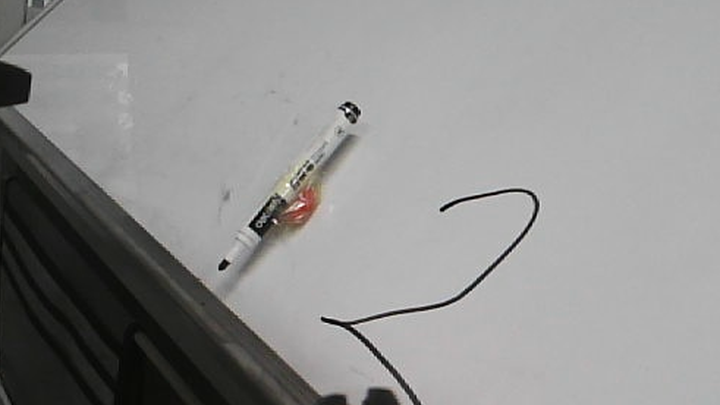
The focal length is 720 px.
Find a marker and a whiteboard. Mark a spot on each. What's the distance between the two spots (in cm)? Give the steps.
Marker: pixel (330, 140), depth ≈ 45.9 cm
Whiteboard: pixel (623, 391), depth ≈ 30.4 cm
Gap across the image ≈ 18.4 cm
Depth gap = 45.9 - 30.4 = 15.5 cm
Straight-line distance = √(gap across the image² + depth gap²) = √(18.4² + 15.5²) = 24.1 cm
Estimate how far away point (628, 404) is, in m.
0.300
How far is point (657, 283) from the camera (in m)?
0.324
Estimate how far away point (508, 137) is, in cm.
41.8
